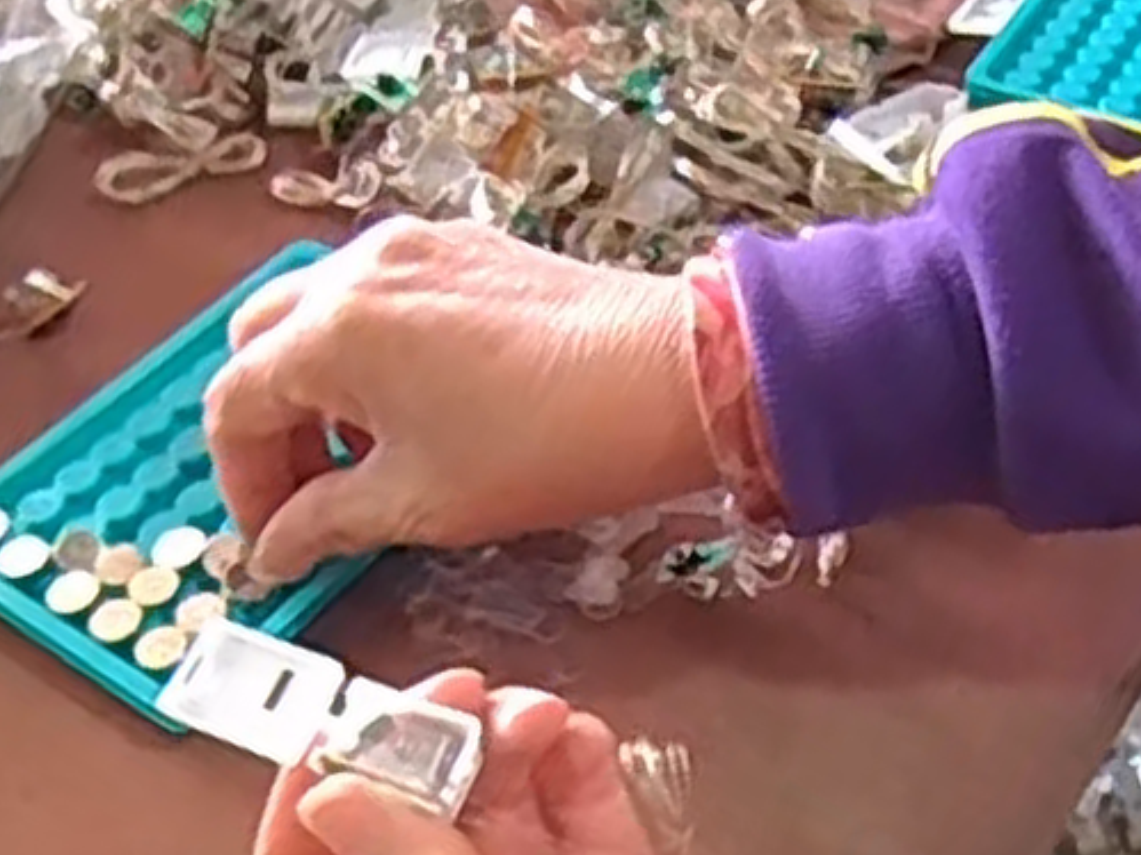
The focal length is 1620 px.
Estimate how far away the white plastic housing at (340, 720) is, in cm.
29.1
